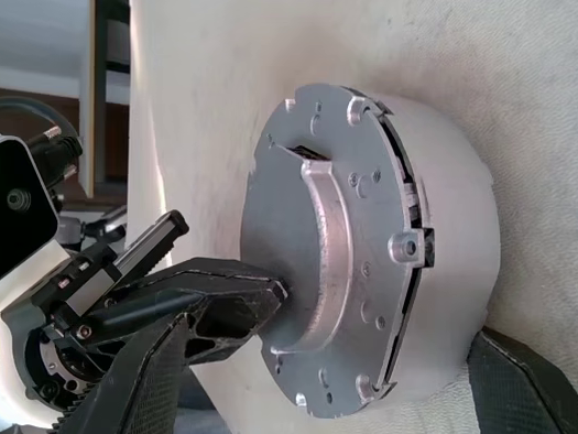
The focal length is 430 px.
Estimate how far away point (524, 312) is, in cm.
9.1
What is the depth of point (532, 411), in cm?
7.2
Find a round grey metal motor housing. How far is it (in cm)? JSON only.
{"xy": [369, 209], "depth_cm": 9.2}
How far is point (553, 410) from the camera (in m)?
0.068
